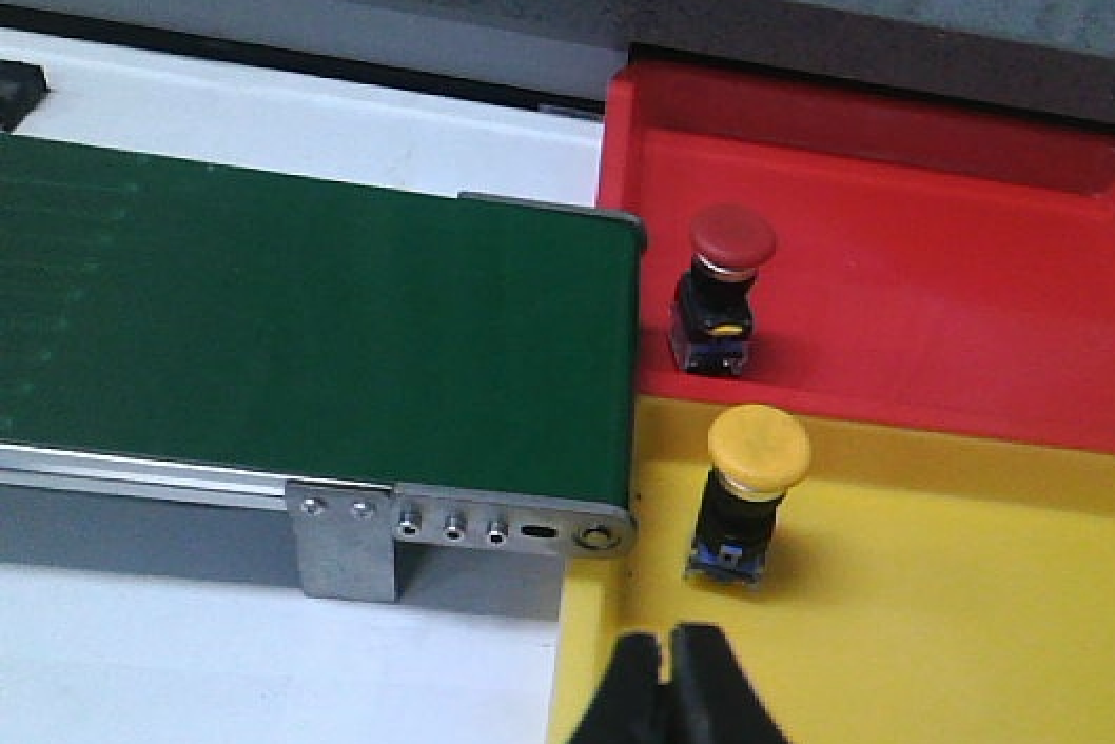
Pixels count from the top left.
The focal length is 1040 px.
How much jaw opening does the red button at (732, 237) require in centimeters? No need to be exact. 3
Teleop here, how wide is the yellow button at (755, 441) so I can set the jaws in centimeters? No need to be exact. 4
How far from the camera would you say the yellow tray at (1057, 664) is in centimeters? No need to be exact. 41
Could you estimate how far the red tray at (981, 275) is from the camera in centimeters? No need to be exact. 57
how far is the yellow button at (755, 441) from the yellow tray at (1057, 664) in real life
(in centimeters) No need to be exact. 16
